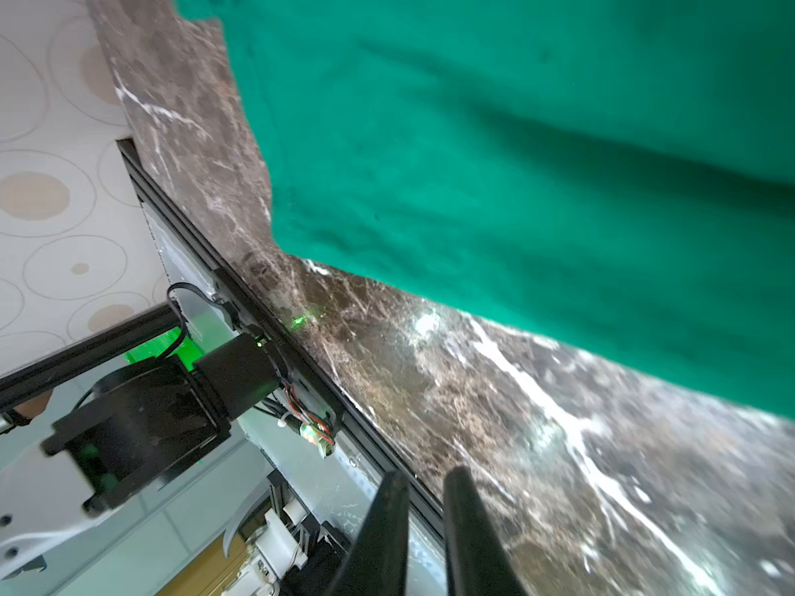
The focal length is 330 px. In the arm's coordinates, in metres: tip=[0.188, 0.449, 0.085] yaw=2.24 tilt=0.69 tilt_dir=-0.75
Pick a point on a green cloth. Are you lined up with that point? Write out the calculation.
Green cloth: pixel (623, 175)
Where the gripper would land, going straight down: (528, 357)
Offset right in the picture: about 0.016 m
Offset up in the picture: about 0.072 m
Picture right, in the arm's axes = (cos(yaw), sin(yaw)) = (cos(2.24), sin(2.24)) = (-0.620, 0.784)
Picture up, in the arm's axes = (-sin(yaw), cos(yaw)) = (-0.784, -0.620)
Move = offset right * picture right + offset up * picture up = 0.016 * (-0.620, 0.784) + 0.072 * (-0.784, -0.620) = (-0.066, -0.032) m
Target = tip + move = (0.188, 0.449) + (-0.066, -0.032) = (0.122, 0.417) m
Distance to move = sqrt((-0.066)^2 + (-0.032)^2) = 0.073 m
Lined up (within 0.02 m)? 0.073 >= 0.02, so no
